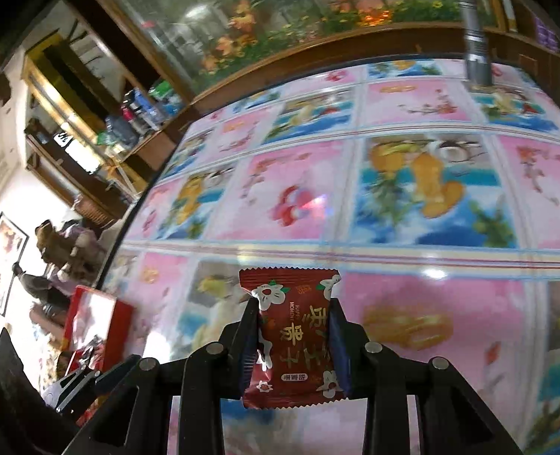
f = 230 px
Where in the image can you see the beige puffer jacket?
I don't see a beige puffer jacket.
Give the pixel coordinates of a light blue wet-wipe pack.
I can't answer that: there isn't a light blue wet-wipe pack in the photo.
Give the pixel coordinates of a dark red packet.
296,336
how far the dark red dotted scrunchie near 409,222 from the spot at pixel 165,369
This image doesn't seem to have a dark red dotted scrunchie in it.
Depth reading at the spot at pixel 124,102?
132.6 cm
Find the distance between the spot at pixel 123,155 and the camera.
154.4 cm
